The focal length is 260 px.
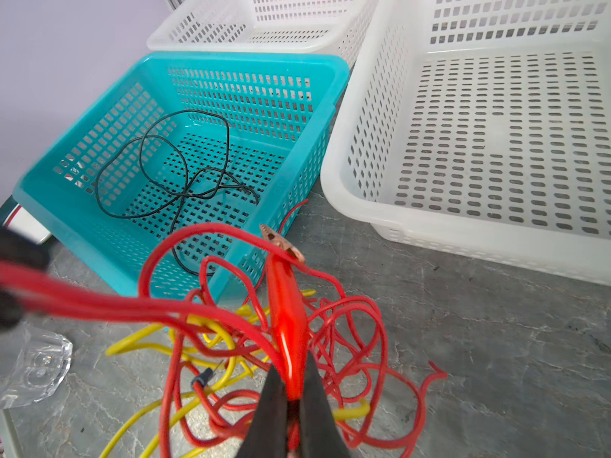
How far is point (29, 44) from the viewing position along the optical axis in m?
0.464

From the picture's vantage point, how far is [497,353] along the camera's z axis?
204mm

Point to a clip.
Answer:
(286,301)

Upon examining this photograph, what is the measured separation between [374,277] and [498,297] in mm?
95

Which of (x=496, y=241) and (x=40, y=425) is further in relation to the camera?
(x=40, y=425)

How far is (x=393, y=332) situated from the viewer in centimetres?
22.5

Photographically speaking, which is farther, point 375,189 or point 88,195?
point 88,195

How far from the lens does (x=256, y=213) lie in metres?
0.182

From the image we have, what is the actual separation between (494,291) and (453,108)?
20.0cm

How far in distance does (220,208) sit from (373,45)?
237 millimetres

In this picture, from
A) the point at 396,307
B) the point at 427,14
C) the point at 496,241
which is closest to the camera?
the point at 496,241

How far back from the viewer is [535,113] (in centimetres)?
28.0

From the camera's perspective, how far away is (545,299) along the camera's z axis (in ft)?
0.695

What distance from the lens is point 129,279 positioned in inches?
7.06

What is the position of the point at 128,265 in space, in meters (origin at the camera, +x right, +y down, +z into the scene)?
(-0.150, 0.029, 0.208)

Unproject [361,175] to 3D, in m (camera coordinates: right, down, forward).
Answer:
(0.049, -0.044, 0.229)

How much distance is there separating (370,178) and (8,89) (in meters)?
0.712

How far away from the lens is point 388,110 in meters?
0.278
